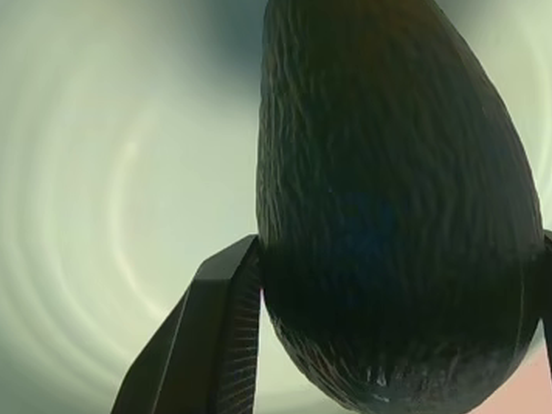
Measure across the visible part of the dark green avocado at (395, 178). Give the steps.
Actual span ≈ 4.8 cm
Edge pixels: (258, 178), (531, 178)
Apparent span = 531 - 258 = 273 px
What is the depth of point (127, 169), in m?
0.15
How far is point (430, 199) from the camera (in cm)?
9.6
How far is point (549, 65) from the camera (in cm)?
16.8
